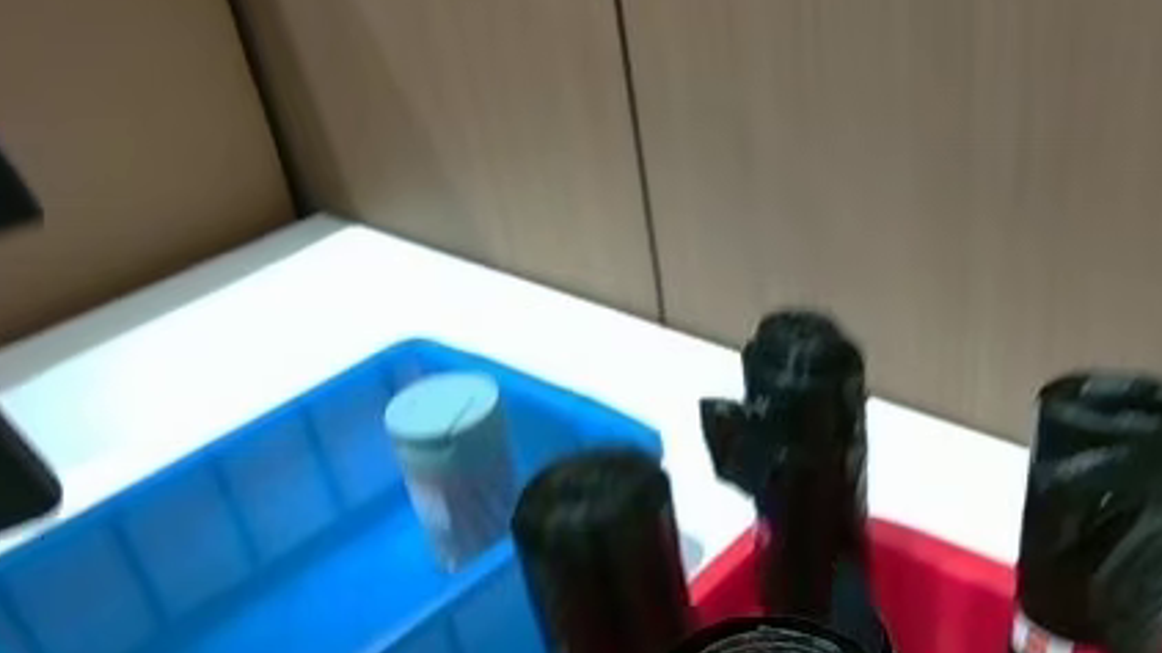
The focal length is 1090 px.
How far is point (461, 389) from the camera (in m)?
0.475
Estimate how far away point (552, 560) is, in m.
0.269
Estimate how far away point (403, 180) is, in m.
0.788
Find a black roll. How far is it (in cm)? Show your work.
Position in the image: (593, 524)
Edge pixels: (541, 625), (685, 589)
Size in the image = √((685 - 541)² + (625 - 589)²) = 148 px
Physical size ≈ 3.8 cm
Distance from the camera = focal length · physical size / size in the image = 1090 · 3.8 / 148 = 28.0 cm
